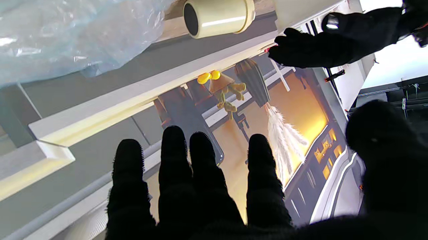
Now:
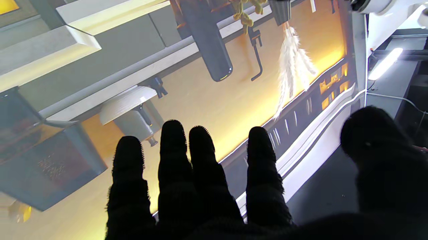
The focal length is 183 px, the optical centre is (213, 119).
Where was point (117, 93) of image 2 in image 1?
[89, 211]
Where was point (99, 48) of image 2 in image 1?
[73, 159]
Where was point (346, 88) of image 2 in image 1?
[340, 151]
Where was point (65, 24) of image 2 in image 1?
[36, 139]
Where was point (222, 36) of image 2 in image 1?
[209, 125]
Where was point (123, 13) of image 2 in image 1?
[104, 119]
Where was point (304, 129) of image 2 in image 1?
[315, 206]
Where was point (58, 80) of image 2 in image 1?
[14, 207]
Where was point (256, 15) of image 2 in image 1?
[238, 102]
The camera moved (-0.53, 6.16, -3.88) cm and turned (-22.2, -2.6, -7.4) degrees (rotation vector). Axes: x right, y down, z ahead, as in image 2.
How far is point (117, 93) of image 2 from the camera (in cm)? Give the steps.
Match in image 1: (89, 211)
Lens distortion: small
With the camera's turn undone = (89, 211) rotated by (22.2, 2.6, 7.4) degrees = (106, 118)
Parallax in y = 118 - 93 = 25 px
Pixels from centre = 118 - 119 = -1 px
Depth = (focal length × move down - pixels from centre × move ahead) / parallax = (183 × 6.16 - (-1) × (-3.88)) / 25 = (1127.28 - 3.88) / 25 = 1123.4 / 25 = 44.9 cm
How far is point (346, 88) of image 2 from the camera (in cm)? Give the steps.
Match in image 1: (340, 151)
Lens distortion: small
With the camera's turn undone = (340, 151) rotated by (22.2, 2.6, 7.4) degrees = (351, 97)
Parallax in y = 97 - 88 = 9 px, too small to triangulate
Depth ≈ 101.9 cm
